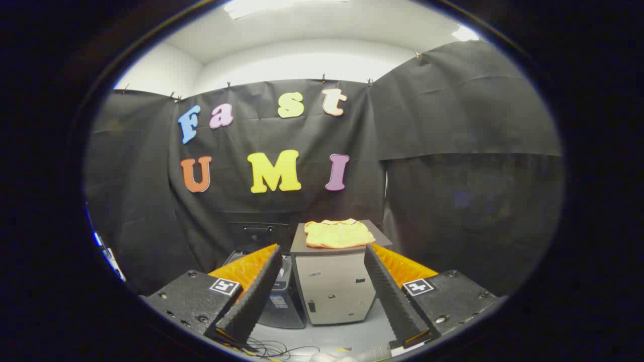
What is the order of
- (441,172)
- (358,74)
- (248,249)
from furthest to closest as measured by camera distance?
(358,74)
(248,249)
(441,172)

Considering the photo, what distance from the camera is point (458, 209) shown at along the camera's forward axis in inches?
20.98

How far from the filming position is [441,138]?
565mm

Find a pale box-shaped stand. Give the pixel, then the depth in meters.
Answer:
(333, 286), 0.588 meters

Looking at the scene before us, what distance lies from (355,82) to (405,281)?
1440 mm

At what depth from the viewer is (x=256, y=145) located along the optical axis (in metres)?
1.012

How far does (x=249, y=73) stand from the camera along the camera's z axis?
88.9 cm

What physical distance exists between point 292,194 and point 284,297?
77.8cm

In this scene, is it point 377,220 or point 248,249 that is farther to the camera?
point 377,220

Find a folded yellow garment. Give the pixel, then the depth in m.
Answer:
(337, 234), 0.627 m

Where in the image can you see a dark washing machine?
[274,281]

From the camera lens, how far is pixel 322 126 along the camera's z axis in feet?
3.520

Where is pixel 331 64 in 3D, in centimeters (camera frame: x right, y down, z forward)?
(4.0, -114.2, 99.6)

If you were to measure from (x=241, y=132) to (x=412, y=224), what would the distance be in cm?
131.4

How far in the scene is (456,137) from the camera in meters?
0.484

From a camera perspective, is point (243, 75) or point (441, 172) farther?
point (243, 75)

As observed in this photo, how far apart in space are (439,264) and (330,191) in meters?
0.914

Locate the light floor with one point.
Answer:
(352, 334)

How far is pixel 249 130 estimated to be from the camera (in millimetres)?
987

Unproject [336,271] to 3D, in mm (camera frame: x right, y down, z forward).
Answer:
(42, 413, 569)

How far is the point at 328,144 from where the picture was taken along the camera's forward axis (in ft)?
3.607
